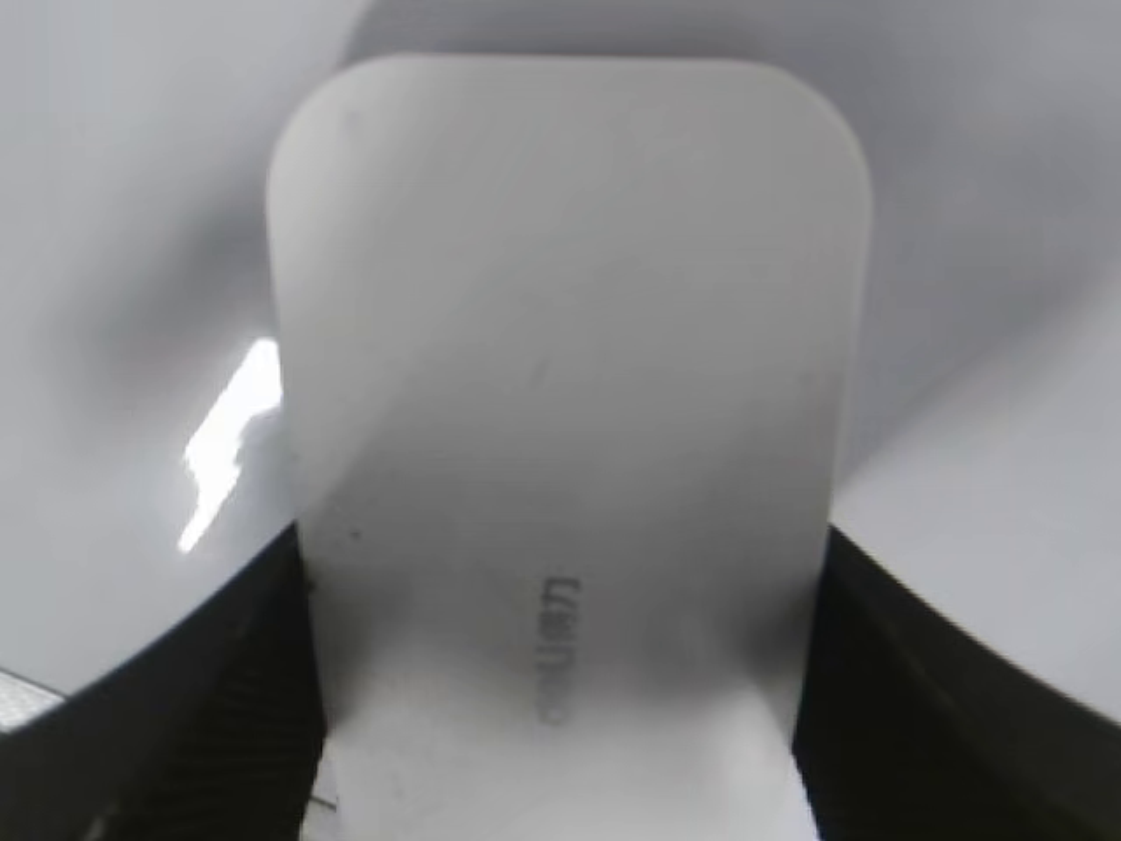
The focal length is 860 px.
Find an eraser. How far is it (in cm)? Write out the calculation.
Pixel: (563, 402)
Endpoints: (289, 447), (836, 447)
Apparent size = 836 - 289 = 547 px
Real size ~ 6.0 cm
Depth = focal length * real size / apparent size = 860 * 6.0 / 547 = 9.4 cm
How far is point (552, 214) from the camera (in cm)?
8.5
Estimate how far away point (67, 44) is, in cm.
11.6
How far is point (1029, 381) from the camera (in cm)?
13.5
